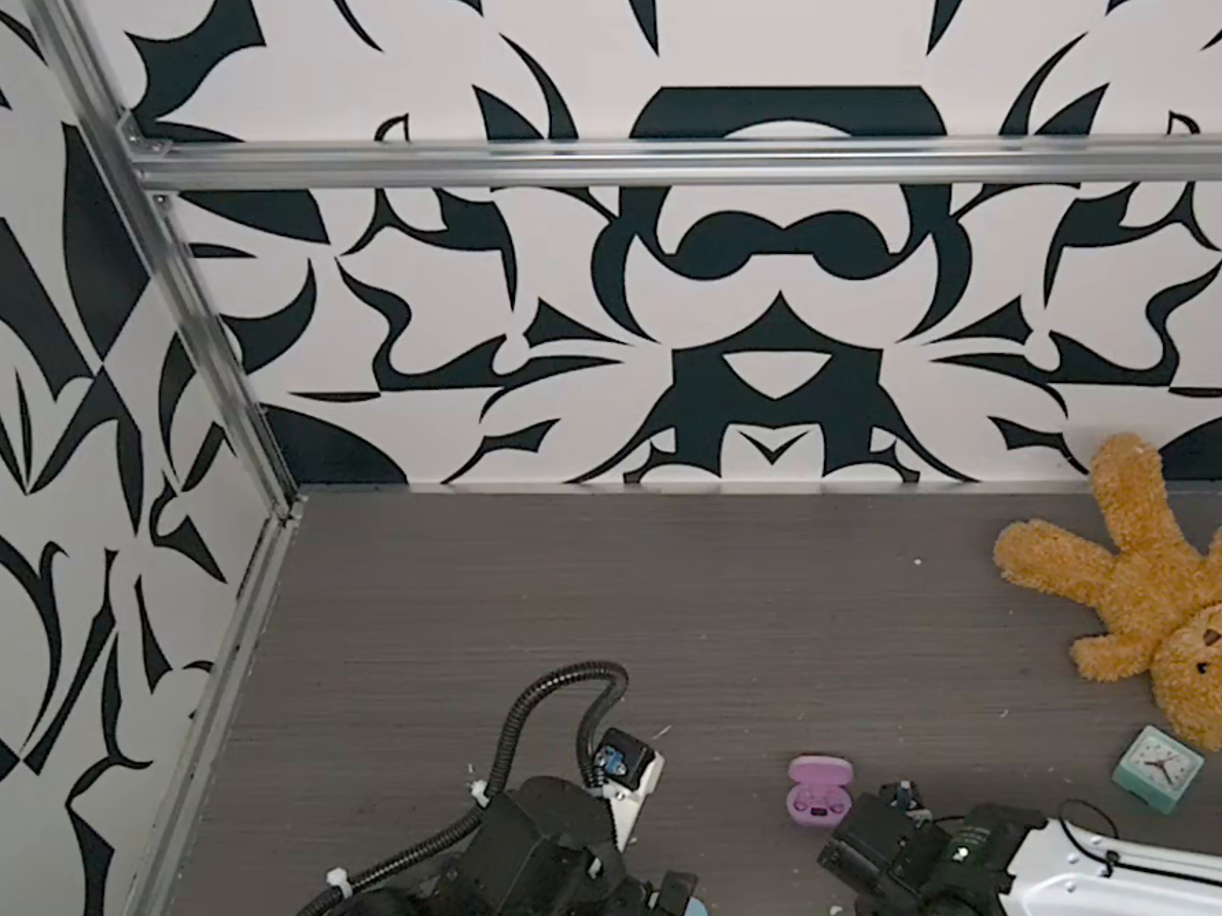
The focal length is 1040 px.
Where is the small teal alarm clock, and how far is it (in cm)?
(1155, 764), 99.1 cm
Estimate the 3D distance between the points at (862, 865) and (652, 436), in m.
0.680
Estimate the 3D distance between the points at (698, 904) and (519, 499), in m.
0.564
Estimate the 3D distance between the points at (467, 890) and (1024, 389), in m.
0.885
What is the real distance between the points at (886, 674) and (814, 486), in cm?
30.9
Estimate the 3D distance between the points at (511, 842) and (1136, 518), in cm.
77.7
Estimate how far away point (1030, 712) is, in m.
1.051
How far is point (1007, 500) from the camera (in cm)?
125.3
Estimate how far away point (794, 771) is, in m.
0.959
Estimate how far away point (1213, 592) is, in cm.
103.5
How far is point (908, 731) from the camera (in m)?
1.033
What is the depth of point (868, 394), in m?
1.187
